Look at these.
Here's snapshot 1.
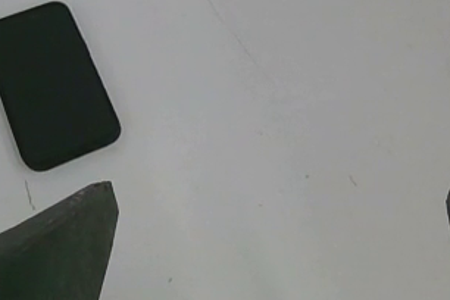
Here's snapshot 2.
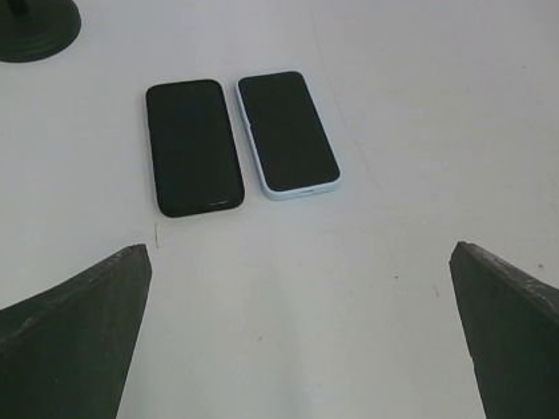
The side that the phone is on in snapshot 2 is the left.
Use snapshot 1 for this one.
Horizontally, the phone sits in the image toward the left.
